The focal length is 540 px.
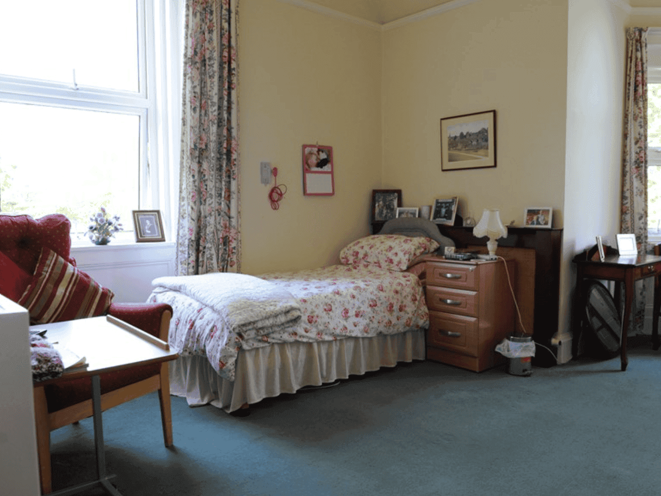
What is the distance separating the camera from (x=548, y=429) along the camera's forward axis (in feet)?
8.69

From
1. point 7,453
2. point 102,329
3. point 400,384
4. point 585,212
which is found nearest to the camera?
point 7,453

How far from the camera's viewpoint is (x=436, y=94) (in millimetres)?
4432

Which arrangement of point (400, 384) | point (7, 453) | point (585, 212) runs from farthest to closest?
1. point (585, 212)
2. point (400, 384)
3. point (7, 453)

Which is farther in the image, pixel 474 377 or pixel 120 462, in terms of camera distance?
pixel 474 377

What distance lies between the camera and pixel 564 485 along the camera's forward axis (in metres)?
2.12

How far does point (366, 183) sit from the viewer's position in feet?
15.9

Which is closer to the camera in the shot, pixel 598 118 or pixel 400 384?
pixel 400 384

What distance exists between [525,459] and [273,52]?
3296 millimetres

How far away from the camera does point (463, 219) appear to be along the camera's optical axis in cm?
428

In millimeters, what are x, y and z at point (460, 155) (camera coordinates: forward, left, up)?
(4269, -1031, 734)

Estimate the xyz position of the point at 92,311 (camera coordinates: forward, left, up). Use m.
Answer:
(2.65, 1.17, -0.31)

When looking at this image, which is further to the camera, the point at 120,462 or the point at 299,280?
the point at 299,280

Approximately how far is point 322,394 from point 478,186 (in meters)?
2.07

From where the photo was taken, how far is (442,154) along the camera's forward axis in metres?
4.41

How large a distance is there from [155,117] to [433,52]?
2295 mm

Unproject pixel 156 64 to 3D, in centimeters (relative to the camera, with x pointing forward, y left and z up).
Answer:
(375, 122, 128)

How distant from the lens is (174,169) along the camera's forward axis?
3.83 m

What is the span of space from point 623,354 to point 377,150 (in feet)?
8.50

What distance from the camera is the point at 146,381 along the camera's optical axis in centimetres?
241

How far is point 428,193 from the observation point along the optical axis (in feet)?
14.9

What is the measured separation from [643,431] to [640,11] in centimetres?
347

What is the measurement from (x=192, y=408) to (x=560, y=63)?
3.25 m
